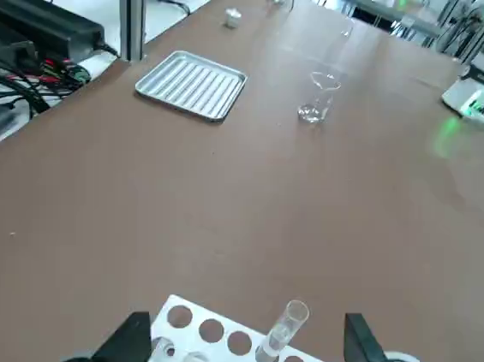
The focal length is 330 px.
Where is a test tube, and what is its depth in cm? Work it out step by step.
Position in the image: (295, 316)
Edge pixels: (272, 327), (290, 339)
Size in pixels = √((290 − 272)² + (339 − 327)²) = 22 px
Real size ≈ 1.8 cm
Distance = focal length × real size / size in pixels = 330 × 1.8 / 22 = 27.0 cm
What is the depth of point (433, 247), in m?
0.63
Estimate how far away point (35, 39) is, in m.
0.68
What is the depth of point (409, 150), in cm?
87.1
